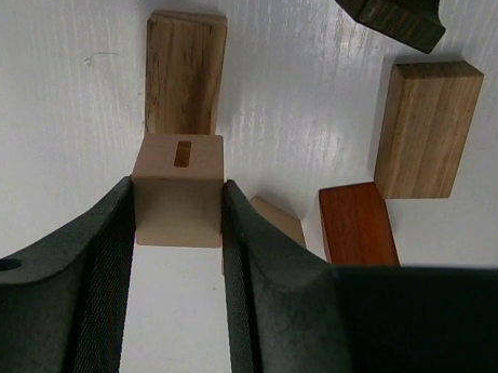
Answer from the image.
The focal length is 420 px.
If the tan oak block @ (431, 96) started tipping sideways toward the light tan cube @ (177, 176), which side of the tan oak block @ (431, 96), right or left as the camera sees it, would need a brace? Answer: Left
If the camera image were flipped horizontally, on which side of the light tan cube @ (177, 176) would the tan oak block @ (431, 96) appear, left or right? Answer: Left
